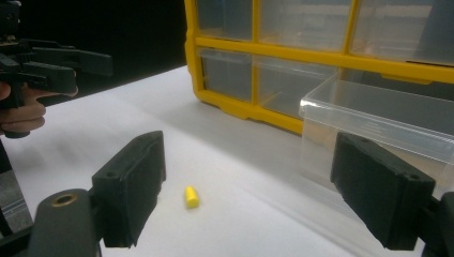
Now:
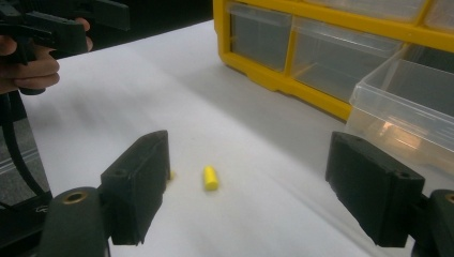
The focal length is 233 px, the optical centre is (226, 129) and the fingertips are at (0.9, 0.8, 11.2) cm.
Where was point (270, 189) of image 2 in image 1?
[248, 201]
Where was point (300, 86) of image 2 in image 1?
[267, 112]
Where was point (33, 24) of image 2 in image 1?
[29, 71]
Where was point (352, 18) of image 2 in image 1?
[297, 52]
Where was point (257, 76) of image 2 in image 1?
[229, 108]
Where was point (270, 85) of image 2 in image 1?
[241, 114]
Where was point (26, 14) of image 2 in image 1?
[23, 64]
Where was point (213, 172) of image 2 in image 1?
[194, 190]
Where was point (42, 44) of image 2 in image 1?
[35, 87]
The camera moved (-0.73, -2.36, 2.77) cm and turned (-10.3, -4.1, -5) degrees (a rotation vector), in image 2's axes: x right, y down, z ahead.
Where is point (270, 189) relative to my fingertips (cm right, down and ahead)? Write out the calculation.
In image 1: (248, 201)
Lens distortion: small
With the camera's turn undone = (248, 201) rotated by (10.3, 4.1, 5) degrees = (259, 160)
Shift in y = 160 - 189 = -29 px
Pixels from centre = 160 - 129 = 31 px
Depth = (focal length × move down - pixels from centre × move ahead) / shift = (233 × (-2.36) - 31 × 2.77) / (-29) = (-549.88 - 85.87) / (-29) = -635.75 / (-29) = 21.9 cm
Right of the camera = (x - centre x) × depth / focal length = (270 - 226) × 21.9 / 233 = 4.1 cm
Down from the camera = (y - centre y) × depth / focal length = (189 - 129) × 21.9 / 233 = 5.6 cm
Offset = (right, down, depth) - fingertips = (4.1, 5.6, 21.9) - (0.9, 0.8, 11.2) = (3.2, 4.8, 10.7) cm
If I closed now, would that point be between the fingertips? no
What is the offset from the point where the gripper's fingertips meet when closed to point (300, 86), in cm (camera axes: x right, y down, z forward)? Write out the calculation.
In image 1: (267, 112)
Lens distortion: small
With the camera's turn undone = (267, 112) rotated by (10.3, 4.1, 5) degrees = (289, 73)
Shift in y = 73 - 86 = -13 px
Pixels from centre = 73 - 129 = -56 px
Depth = (focal length × move down - pixels from centre × move ahead) / shift = (233 × (-2.36) - (-56) × 2.77) / (-13) = (-549.88 - (-155.12)) / (-13) = -394.76 / (-13) = 30.4 cm
Right of the camera = (x - centre x) × depth / focal length = (300 - 226) × 30.4 / 233 = 9.7 cm
Down from the camera = (y - centre y) × depth / focal length = (86 - 129) × 30.4 / 233 = -5.6 cm
Offset = (right, down, depth) - fingertips = (9.7, -5.6, 30.4) - (0.9, 0.8, 11.2) = (8.8, -6.4, 19.2) cm
If I closed now, would that point be between the fingertips? no
